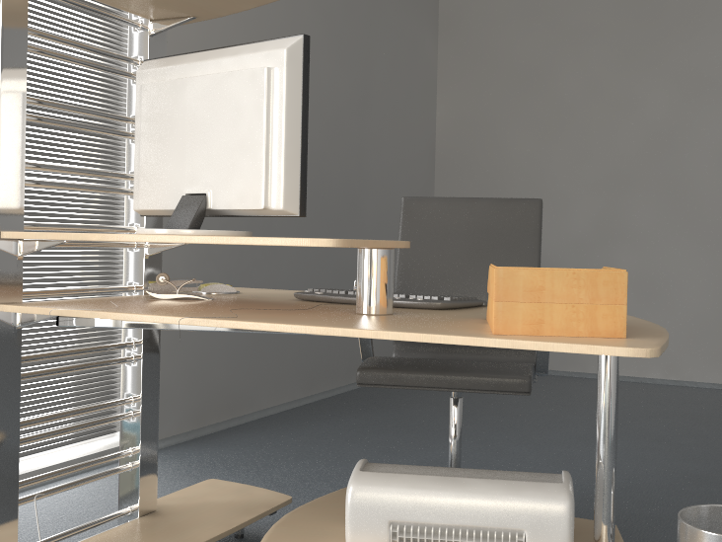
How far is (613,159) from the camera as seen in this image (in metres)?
5.80

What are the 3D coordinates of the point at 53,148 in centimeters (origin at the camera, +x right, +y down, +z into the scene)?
(-113, -45, 329)

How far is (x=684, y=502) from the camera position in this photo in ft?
9.93

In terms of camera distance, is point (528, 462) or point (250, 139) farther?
point (528, 462)

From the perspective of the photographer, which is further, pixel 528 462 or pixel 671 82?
pixel 671 82

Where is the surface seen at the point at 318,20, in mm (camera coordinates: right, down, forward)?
(-235, -1380, 4812)

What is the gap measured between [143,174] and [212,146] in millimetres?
240

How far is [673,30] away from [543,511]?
478cm

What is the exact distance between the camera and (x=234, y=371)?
4.24 metres

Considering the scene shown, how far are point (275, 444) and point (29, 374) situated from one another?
187 centimetres

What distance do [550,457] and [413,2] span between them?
11.5 feet

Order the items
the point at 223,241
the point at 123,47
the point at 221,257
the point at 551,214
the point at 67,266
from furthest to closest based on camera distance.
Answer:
the point at 551,214
the point at 221,257
the point at 123,47
the point at 67,266
the point at 223,241

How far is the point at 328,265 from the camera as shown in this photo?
5.02m

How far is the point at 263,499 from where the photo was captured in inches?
101

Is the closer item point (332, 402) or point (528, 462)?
point (528, 462)

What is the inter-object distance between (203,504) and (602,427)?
1.26 metres

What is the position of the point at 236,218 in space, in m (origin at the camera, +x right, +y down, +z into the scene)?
(-0.59, -0.25, 4.20)

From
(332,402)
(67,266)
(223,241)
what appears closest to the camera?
(223,241)

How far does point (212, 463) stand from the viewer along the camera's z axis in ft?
11.5

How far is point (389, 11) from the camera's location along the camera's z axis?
561cm

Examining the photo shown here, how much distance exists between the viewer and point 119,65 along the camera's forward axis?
3569 millimetres

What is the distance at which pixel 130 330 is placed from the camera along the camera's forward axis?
7.85 ft

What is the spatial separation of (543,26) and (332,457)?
3.70 meters
